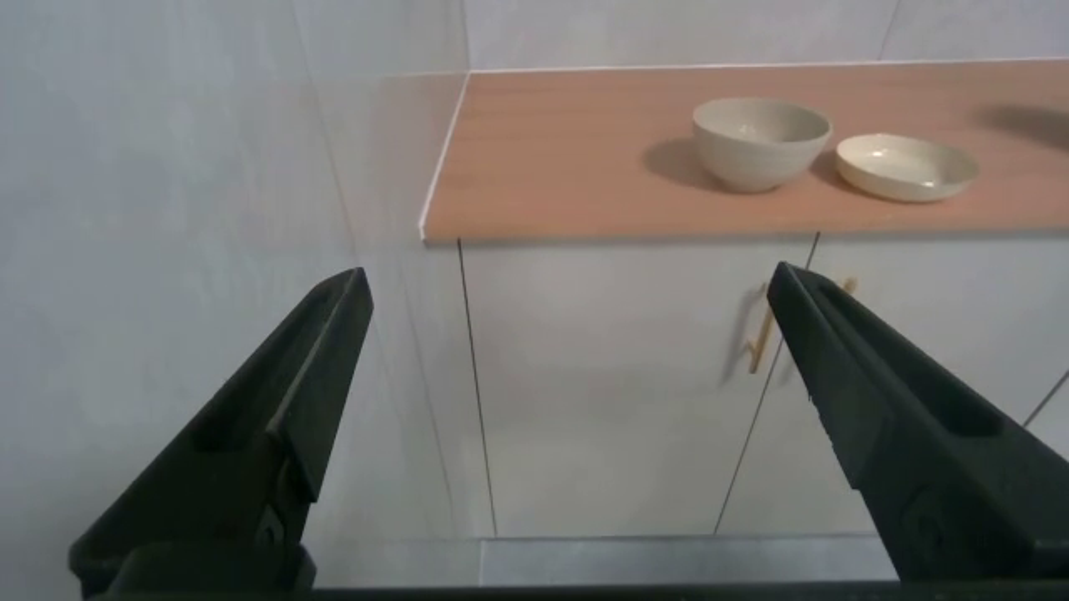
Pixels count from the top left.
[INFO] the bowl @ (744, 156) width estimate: 119mm.
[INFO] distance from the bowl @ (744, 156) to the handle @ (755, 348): 239mm.
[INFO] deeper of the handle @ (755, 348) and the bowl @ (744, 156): The handle.
